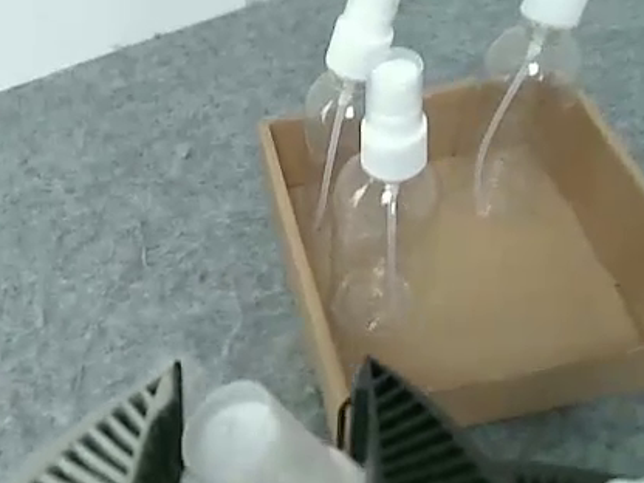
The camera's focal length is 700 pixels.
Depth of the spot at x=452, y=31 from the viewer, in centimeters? approx. 46.6 cm
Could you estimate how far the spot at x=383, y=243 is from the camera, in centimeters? approx. 28.9 cm
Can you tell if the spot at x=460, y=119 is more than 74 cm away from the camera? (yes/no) no
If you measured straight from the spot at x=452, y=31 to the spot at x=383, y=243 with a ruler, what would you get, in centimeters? approx. 23.0 cm
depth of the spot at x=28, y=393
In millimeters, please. approx. 316 mm
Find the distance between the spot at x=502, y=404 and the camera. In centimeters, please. approx. 28.9 cm
